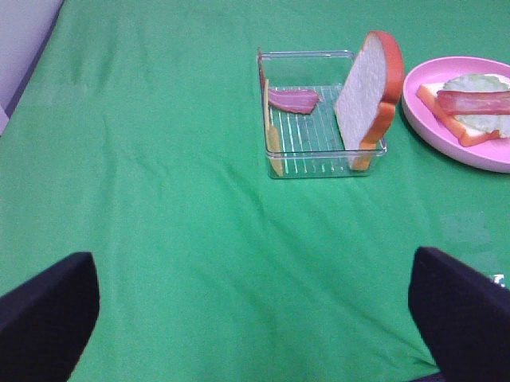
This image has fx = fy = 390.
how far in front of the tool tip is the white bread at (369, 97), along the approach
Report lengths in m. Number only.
0.318
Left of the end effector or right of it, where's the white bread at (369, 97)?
right
